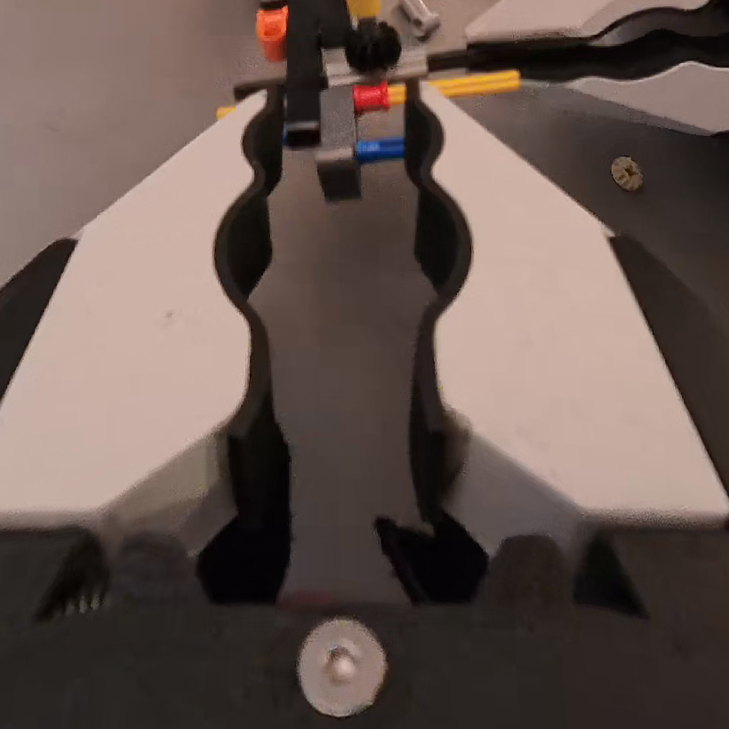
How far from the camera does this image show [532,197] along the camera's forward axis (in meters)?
0.099

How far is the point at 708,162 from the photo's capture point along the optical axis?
0.278 m

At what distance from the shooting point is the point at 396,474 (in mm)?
210

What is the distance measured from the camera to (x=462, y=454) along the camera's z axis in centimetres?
7.4

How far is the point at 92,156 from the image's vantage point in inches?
7.29

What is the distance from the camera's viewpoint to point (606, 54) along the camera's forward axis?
15.9cm
